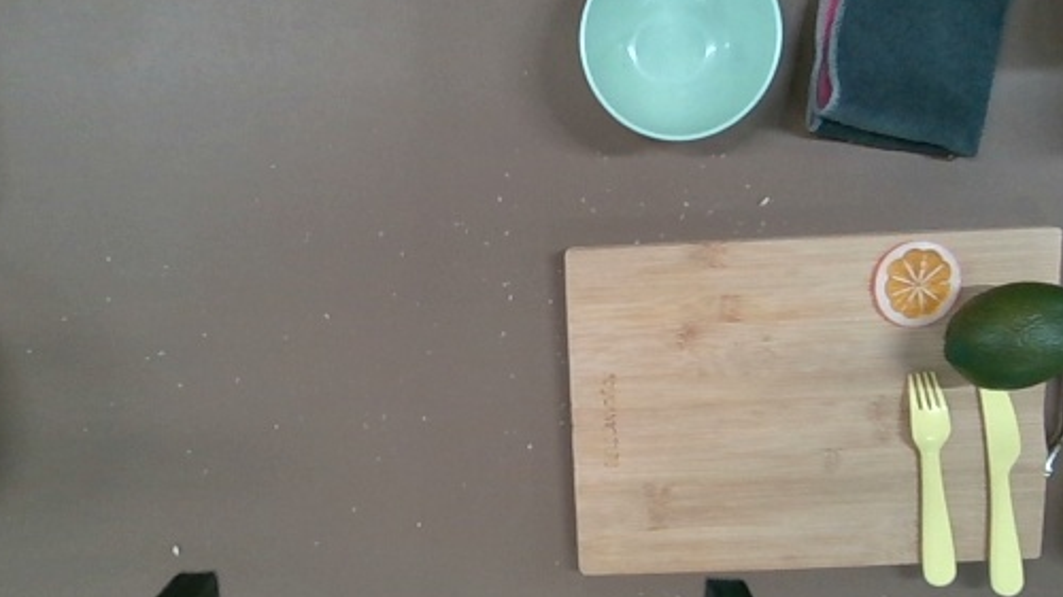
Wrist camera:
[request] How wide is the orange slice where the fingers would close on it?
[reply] About 5.6cm.
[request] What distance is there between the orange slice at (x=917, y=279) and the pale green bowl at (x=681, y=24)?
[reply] About 22.8cm.
